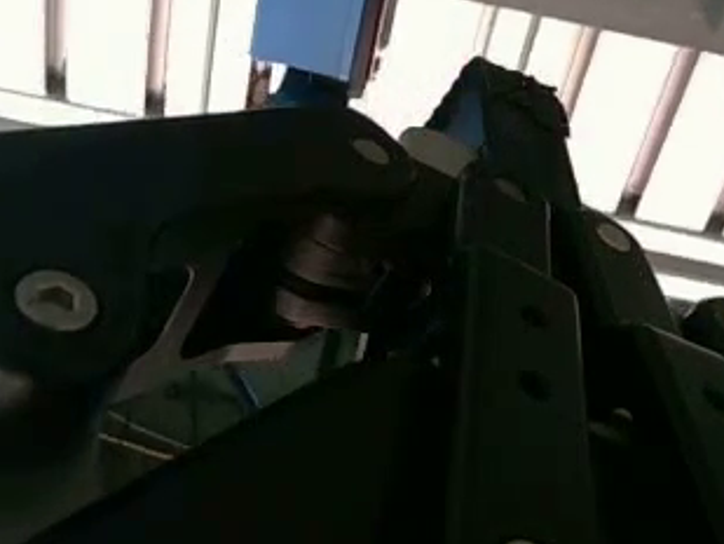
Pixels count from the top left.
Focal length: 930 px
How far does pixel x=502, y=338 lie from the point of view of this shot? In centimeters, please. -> About 8.8 centimeters.
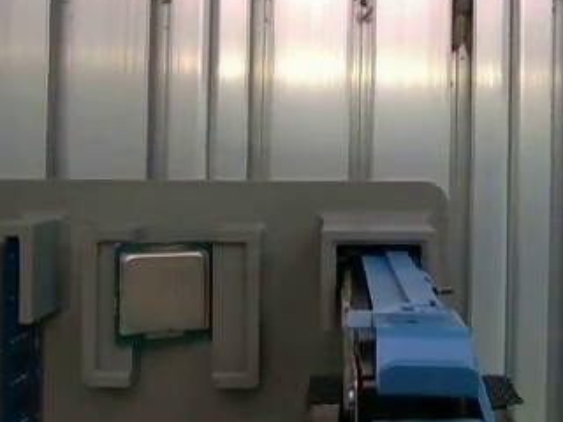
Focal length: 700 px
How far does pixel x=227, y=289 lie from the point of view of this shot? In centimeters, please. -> About 26.7 centimeters.
